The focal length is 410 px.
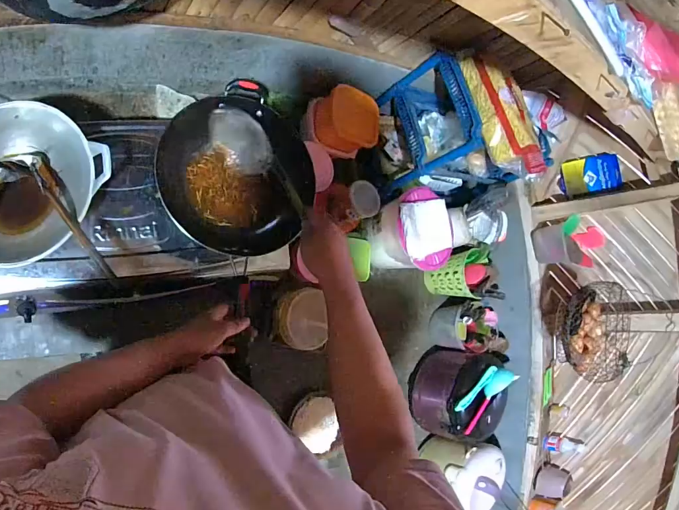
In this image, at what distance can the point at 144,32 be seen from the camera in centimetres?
63.3

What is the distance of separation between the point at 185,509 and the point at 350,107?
899 mm

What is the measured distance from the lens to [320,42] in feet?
2.62

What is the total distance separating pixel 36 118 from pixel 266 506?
27.71 inches

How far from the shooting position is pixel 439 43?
2.741 ft

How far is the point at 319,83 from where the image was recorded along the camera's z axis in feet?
3.18

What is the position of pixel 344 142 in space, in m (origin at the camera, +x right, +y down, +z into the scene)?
(0.021, -0.276, 0.981)

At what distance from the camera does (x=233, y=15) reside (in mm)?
662

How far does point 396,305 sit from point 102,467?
1.06m

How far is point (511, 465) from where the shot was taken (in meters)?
1.14

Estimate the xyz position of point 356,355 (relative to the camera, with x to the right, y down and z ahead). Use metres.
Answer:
(0.025, 0.132, 0.531)

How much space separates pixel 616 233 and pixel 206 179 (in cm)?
112.9

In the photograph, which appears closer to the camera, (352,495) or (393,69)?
(352,495)

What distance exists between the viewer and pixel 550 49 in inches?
14.01

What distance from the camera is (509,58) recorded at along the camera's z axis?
2.616 feet

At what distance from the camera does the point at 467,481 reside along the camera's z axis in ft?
3.26

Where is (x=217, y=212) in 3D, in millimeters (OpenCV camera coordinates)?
(-242, -88, 785)

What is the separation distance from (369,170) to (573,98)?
67.7cm

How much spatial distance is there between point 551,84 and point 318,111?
819 millimetres
